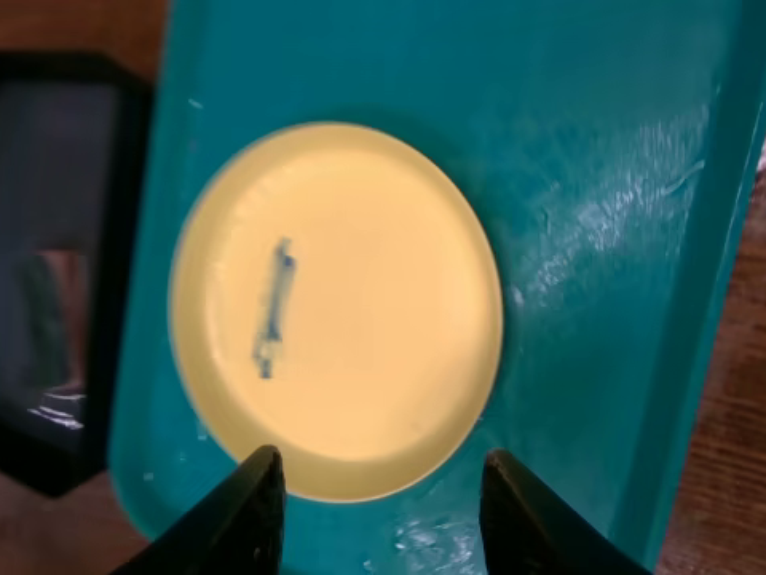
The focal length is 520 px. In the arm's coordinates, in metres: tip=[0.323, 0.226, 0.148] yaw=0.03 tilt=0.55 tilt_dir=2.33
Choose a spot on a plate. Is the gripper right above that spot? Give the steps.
Plate: at (337, 304)
Where the gripper would land: (508, 352)
Error right in the picture ≈ -0.087 m
Error up in the picture ≈ 0.020 m
Picture right, in the arm's axes = (cos(yaw), sin(yaw)) = (cos(0.03), sin(0.03)) = (1.000, 0.030)
Picture up, in the arm's axes = (-sin(yaw), cos(yaw)) = (-0.030, 1.000)
Move = error right × picture right + error up × picture up = -0.087 × (1.000, 0.030) + 0.020 × (-0.030, 1.000) = (-0.088, 0.017) m
Target = tip + move = (0.323, 0.226) + (-0.088, 0.017) = (0.235, 0.243) m
Distance to move = √((-0.088)² + 0.017²) = 0.090 m
Lined up (within 0.02 m)? 0.090 ≥ 0.02, so no
